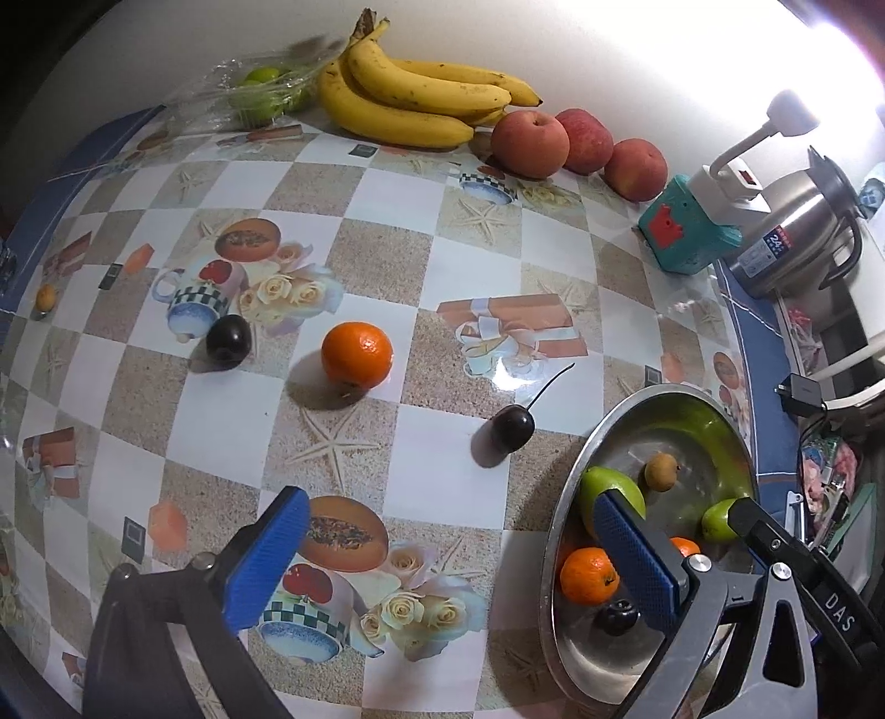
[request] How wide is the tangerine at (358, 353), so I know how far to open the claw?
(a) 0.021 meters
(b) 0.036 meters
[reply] b
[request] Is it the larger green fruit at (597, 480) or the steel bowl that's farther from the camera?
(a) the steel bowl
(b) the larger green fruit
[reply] a
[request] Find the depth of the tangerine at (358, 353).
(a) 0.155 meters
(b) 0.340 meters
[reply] a
